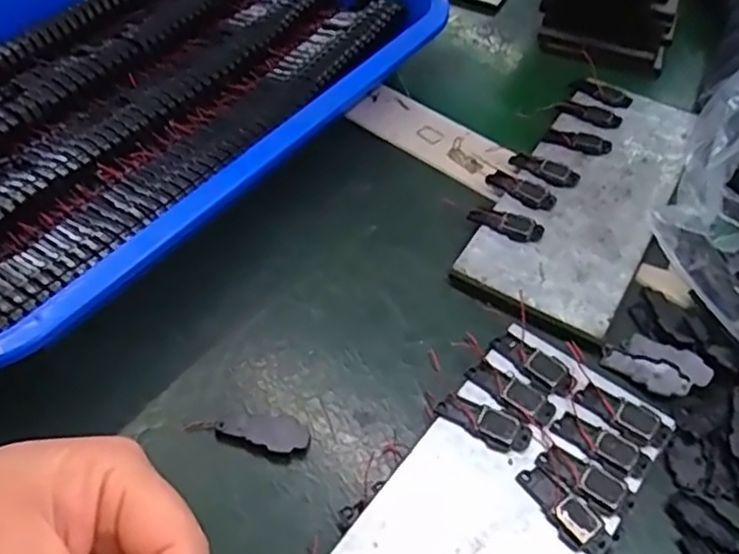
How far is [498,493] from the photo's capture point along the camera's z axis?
266 millimetres

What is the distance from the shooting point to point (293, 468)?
28.7cm

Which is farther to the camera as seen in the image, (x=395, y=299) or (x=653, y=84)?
(x=653, y=84)

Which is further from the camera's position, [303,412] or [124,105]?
[124,105]

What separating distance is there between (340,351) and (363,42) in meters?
0.204

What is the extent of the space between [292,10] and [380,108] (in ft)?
0.290

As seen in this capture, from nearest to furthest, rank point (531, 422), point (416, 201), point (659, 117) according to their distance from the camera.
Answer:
point (531, 422) < point (416, 201) < point (659, 117)

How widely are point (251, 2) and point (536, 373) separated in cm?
32.1

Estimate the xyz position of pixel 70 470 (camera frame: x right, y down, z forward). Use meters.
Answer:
(-0.090, 0.058, 0.204)

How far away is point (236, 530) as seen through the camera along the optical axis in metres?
0.270

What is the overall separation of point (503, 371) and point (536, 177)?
5.31 inches

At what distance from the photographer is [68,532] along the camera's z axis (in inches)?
7.79

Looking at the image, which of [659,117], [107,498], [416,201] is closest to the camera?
[107,498]

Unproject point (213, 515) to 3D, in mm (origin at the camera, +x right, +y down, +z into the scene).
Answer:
(-62, 95, 271)

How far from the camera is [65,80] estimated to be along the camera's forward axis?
400 mm

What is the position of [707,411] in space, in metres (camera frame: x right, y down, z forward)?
(0.149, 0.059, 0.299)

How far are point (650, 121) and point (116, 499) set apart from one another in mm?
370

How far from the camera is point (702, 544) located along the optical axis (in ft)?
0.886

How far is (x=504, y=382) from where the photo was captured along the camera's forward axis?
29.3 centimetres

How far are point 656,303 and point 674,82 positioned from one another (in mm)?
195

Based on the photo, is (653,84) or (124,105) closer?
(124,105)

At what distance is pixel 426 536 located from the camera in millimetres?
255

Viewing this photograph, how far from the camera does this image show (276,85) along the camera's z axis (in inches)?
15.48
